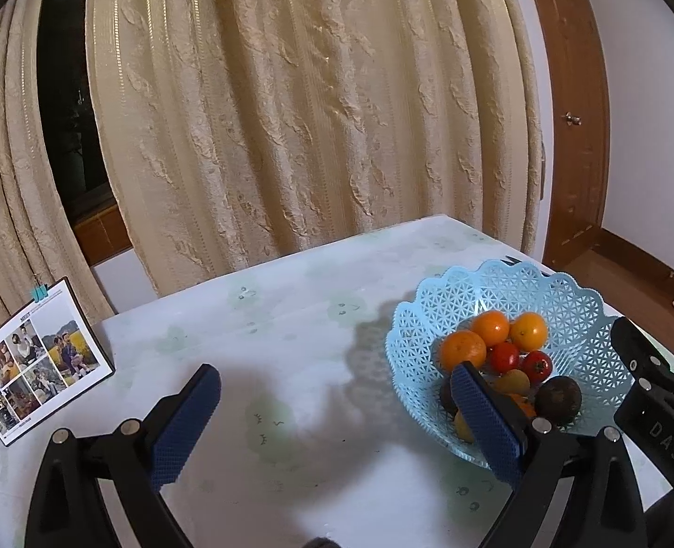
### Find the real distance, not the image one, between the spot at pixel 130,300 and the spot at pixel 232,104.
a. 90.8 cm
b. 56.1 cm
b. 56.1 cm

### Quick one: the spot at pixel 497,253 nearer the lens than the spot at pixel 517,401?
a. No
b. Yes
a. No

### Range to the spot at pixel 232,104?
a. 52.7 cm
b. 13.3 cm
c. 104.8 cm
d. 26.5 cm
a. 52.7 cm

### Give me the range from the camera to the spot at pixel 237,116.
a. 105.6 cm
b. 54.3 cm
b. 54.3 cm

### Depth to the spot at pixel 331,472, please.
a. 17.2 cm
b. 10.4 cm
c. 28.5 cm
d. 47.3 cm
a. 17.2 cm

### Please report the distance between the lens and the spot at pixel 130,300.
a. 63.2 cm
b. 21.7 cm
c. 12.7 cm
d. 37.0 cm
a. 63.2 cm

